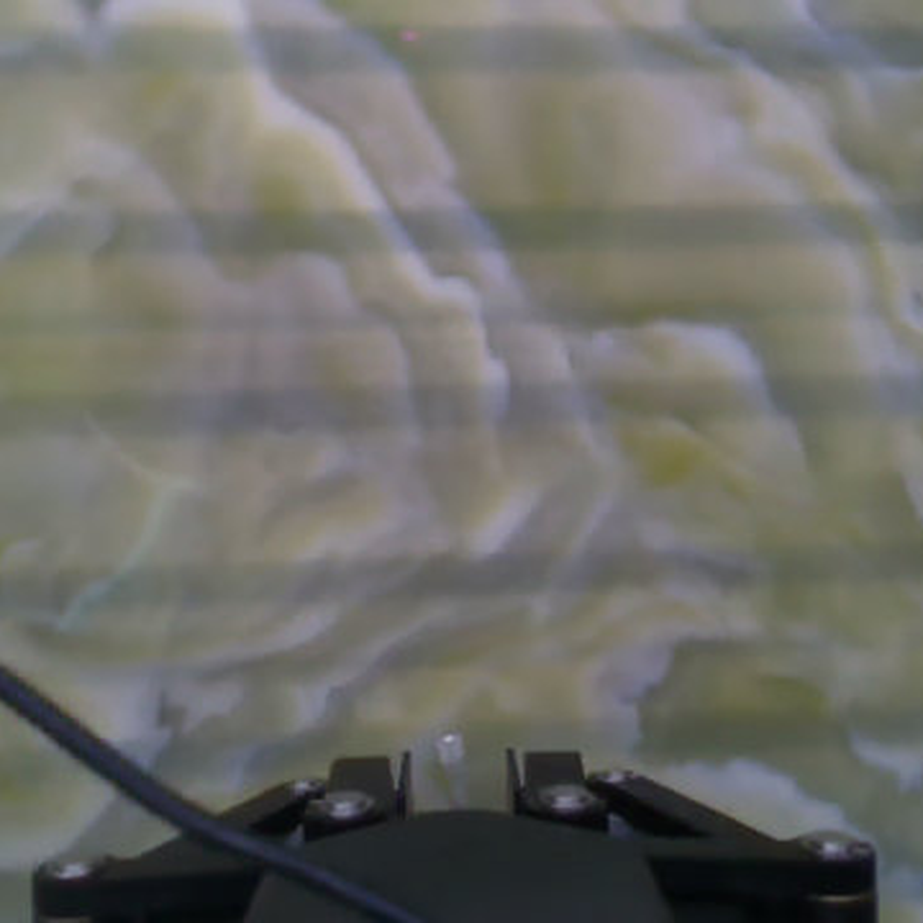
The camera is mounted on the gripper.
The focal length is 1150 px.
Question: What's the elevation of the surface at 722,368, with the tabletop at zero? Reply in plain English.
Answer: The surface at 722,368 is 0.0cm above the tabletop.

